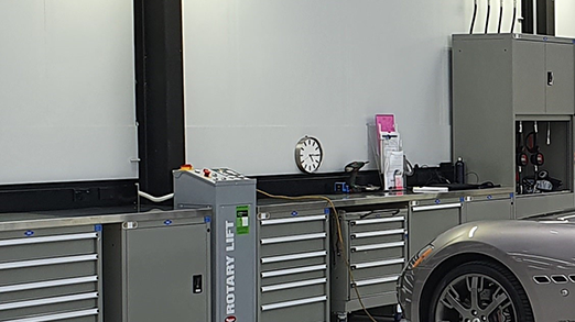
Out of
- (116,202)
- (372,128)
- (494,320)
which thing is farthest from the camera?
(372,128)

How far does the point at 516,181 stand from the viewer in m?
9.92

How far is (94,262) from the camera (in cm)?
642

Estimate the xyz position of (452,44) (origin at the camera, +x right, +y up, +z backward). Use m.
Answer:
(1.27, 0.90, -10.17)

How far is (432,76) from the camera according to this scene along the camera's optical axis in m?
9.98

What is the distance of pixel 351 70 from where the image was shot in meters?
9.17

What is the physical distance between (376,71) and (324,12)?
27.9 inches

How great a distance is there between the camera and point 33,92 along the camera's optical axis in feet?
23.0

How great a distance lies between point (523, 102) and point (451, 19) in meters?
0.90

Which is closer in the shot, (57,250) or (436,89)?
(57,250)

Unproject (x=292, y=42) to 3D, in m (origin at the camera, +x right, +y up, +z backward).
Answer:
(0.03, 0.79, -8.66)

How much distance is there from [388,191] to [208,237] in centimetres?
216

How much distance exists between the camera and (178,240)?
6.97 m

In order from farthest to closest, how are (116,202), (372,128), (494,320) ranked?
(372,128), (116,202), (494,320)

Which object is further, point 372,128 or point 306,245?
point 372,128

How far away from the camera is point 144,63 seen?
757 centimetres

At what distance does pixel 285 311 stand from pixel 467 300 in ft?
5.43

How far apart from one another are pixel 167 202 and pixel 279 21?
169 centimetres

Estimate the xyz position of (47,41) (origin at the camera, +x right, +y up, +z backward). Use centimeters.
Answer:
(-131, 66, -708)

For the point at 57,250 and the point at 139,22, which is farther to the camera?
the point at 139,22

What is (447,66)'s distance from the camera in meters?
10.2

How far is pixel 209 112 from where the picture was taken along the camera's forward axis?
7.99 meters

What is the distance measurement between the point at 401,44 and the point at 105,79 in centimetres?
296
